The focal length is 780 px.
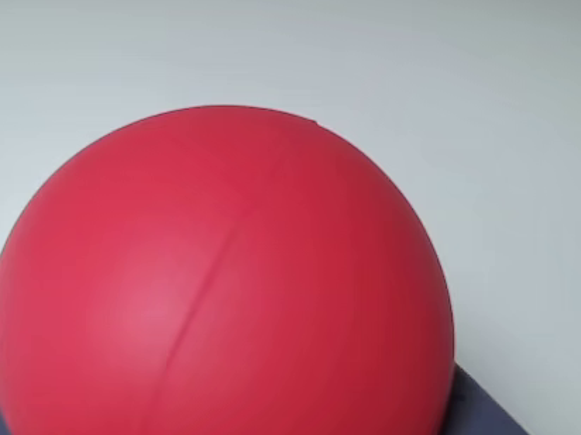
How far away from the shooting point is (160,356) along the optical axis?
73 millimetres

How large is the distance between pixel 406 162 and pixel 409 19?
5.1 centimetres

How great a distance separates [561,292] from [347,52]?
97mm

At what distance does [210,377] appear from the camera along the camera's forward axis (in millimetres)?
73

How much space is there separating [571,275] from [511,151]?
42 millimetres

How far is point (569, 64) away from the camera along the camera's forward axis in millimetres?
233

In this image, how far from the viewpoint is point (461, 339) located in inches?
8.00

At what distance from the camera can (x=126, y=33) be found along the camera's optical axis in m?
0.239

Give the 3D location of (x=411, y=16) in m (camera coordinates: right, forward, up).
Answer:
(0.038, 0.240, 0.065)

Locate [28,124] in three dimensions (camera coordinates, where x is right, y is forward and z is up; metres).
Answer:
(-0.082, 0.228, 0.029)

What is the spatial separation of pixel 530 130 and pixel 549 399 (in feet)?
0.268

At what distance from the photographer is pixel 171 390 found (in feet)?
0.240

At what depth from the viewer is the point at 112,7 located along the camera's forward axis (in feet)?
0.797

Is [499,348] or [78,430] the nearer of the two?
[78,430]

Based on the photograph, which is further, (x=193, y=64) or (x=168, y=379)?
(x=193, y=64)

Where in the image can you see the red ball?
(217, 325)

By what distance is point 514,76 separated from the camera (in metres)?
0.232
